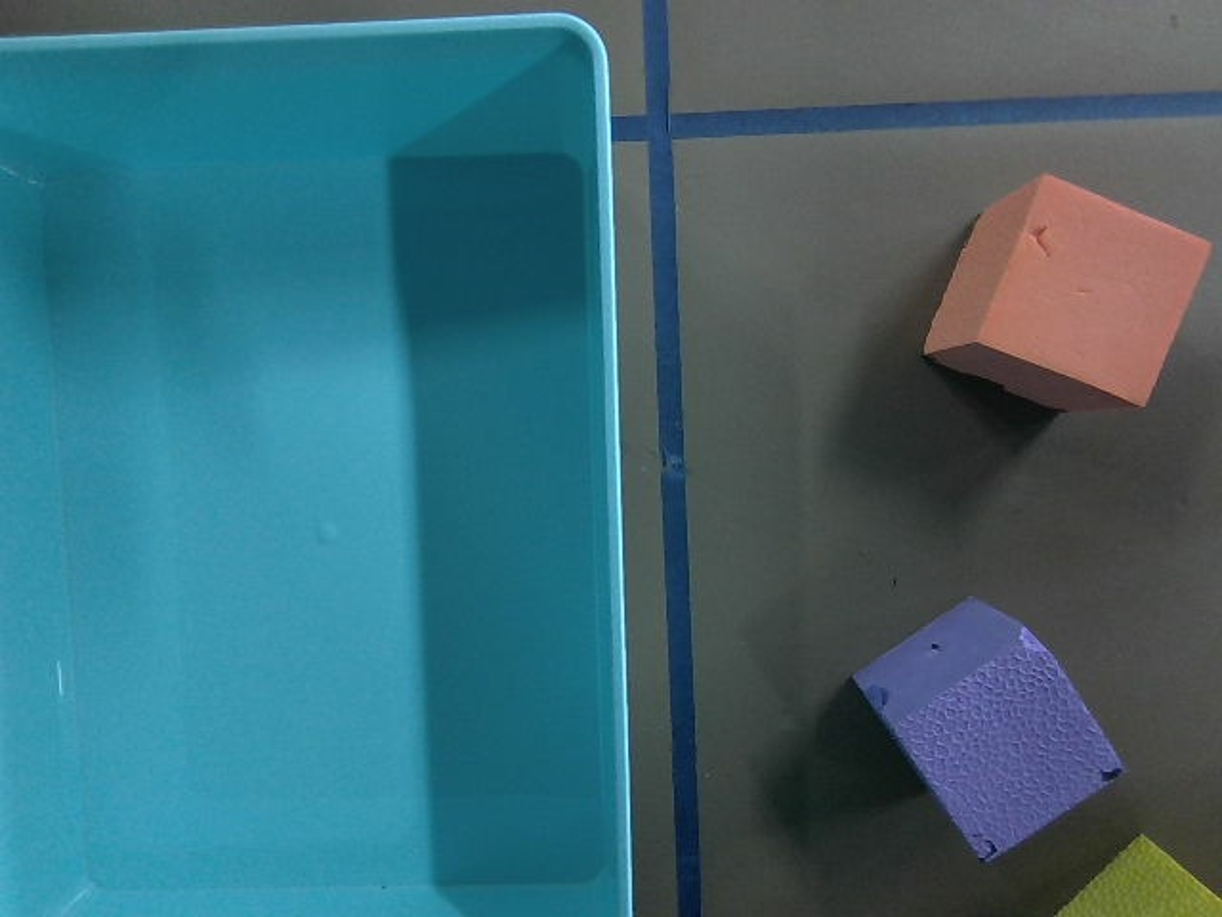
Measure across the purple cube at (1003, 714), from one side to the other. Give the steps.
Actual span ≈ 6.2 cm
Edges: (917, 774), (1065, 672)
Span in pixels = sqrt((1065 - 917)^2 + (774 - 672)^2) = 180 px
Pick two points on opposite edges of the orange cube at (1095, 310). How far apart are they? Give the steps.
Actual span ≈ 8.1 cm
Edges: (961, 254), (1172, 343)
Span in pixels = sqrt((1172 - 961)^2 + (343 - 254)^2) = 229 px
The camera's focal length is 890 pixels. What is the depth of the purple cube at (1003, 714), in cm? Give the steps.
Depth = focal length * actual span / span in pixels = 890 * 6.2 / 180 = 30.7 cm
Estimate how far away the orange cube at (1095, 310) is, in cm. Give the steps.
Depth = focal length * actual span / span in pixels = 890 * 8.1 / 229 = 31.5 cm
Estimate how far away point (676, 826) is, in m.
0.37
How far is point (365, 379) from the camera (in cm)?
35.9
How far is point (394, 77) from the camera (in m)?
0.28
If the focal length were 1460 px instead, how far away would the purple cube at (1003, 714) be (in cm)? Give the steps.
Depth = focal length * actual span / span in pixels = 1460 * 6.2 / 180 = 50.3 cm
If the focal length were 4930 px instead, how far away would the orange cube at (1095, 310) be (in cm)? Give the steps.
Depth = focal length * actual span / span in pixels = 4930 * 8.1 / 229 = 174.4 cm
